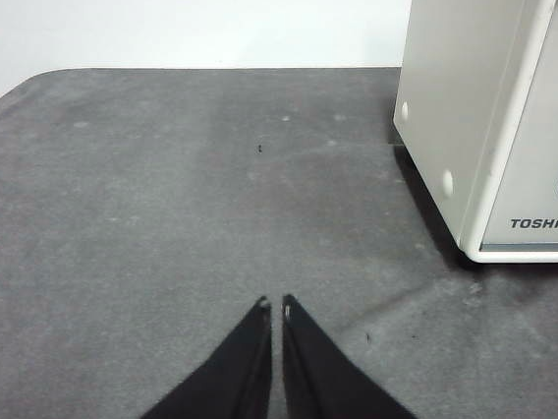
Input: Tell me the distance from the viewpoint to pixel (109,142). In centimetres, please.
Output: 48.0 cm
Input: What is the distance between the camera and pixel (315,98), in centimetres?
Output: 58.3 cm
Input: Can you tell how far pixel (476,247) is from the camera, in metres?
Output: 0.268 m
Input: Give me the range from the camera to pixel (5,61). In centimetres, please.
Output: 69.0 cm
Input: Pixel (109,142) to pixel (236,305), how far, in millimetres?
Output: 285 mm
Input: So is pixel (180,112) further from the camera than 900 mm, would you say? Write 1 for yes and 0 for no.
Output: 0
